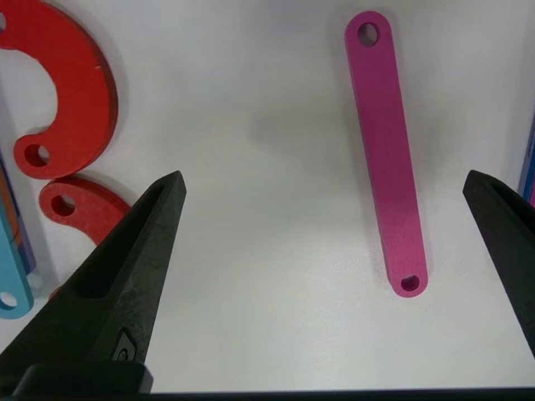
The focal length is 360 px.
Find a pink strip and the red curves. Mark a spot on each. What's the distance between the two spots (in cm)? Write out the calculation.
Pink strip: at (387, 150), depth ≈ 15.2 cm
Red curves: at (75, 83), depth ≈ 13.8 cm
Gap in the image plane ≈ 12.7 cm
Depth gap = 15.2 - 13.8 = 1.4 cm
Distance = √(gap in the image plane² + depth gap²) = √(12.7² + 1.4²) = 12.8 cm
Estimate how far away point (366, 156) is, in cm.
15.4
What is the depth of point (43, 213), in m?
0.163
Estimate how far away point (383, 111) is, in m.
0.147
